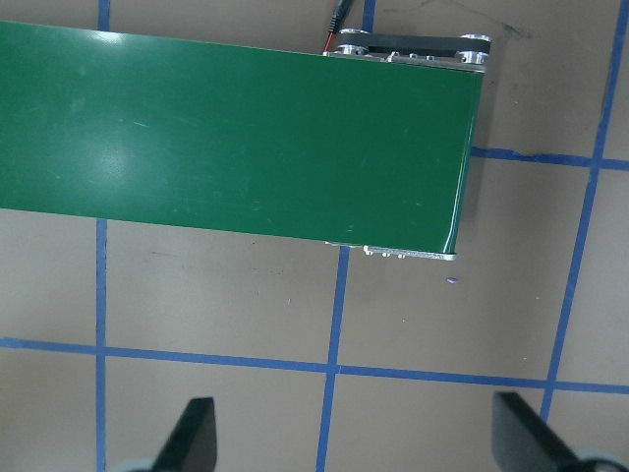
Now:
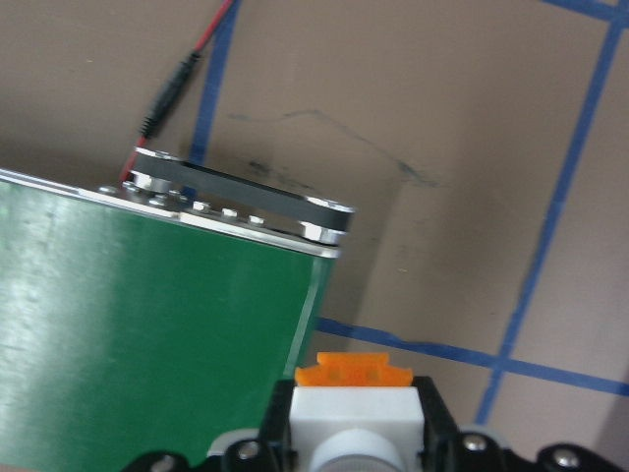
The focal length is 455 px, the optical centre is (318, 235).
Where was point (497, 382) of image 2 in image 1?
[596, 177]
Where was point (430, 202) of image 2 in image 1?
[529, 49]
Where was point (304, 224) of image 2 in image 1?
[462, 53]
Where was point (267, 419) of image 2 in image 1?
on the gripper
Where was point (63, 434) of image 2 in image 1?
[326, 215]
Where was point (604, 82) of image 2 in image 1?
out of view
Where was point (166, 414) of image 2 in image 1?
[388, 193]
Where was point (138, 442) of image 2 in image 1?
[372, 215]
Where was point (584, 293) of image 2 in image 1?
out of view
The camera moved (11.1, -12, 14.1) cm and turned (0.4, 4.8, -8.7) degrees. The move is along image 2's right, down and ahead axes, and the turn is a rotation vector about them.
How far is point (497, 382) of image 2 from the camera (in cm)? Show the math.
Match in image 1: (596, 177)
Lens distortion: small
Corrected for the turn = (596, 177) rotated by (-0.4, -4.8, 8.7) degrees = (551, 221)
Disparity in y = 221 − 382 = -161 px
Pixels from centre = 221 − 235 = -14 px
Depth = (focal length × move down − pixels from centre × move ahead) ÷ disparity = (455 × (-12) − (-14) × 14.1) ÷ (-161) = (-5460 − (-197.4)) ÷ (-161) = -5262.6 ÷ (-161) = 32.7 cm
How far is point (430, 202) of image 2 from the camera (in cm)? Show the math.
Match in image 1: (529, 49)
Lens distortion: small
Corrected for the turn = (529, 49) rotated by (-0.4, -4.8, 8.7) degrees = (508, 89)
Disparity in y = 89 − 202 = -113 px
Pixels from centre = 89 − 235 = -146 px
Depth = (focal length × move down − pixels from centre × move ahead) ÷ disparity = (455 × (-12) − (-146) × 14.1) ÷ (-113) = (-5460 − (-2058.6)) ÷ (-113) = -3401.4 ÷ (-113) = 30.1 cm
